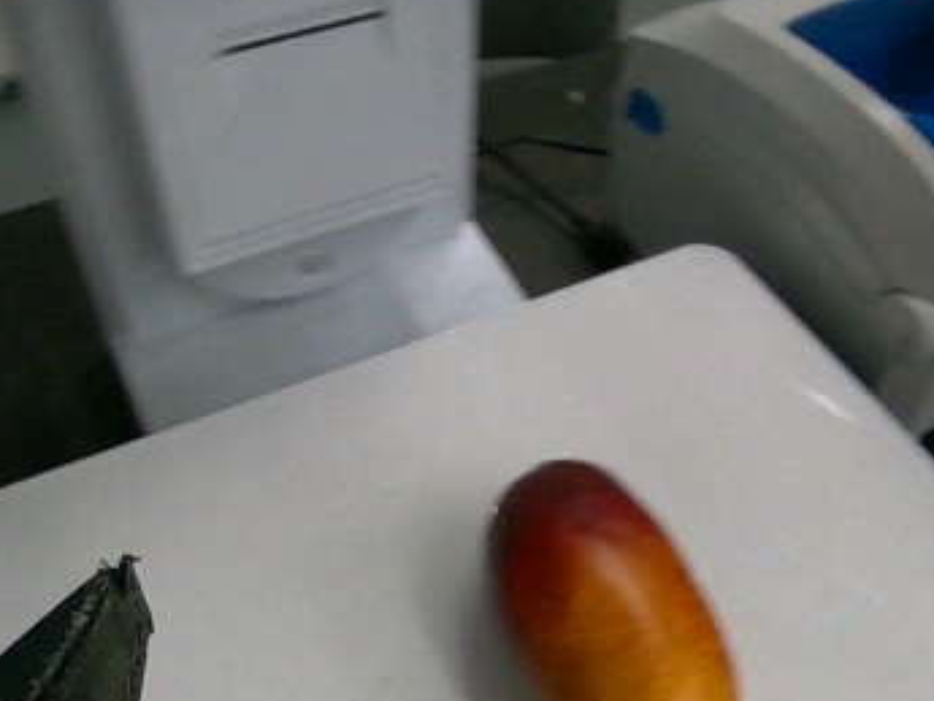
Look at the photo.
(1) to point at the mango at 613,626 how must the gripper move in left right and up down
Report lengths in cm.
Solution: right 3 cm, down 16 cm
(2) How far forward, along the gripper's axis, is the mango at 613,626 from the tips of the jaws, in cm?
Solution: 15 cm
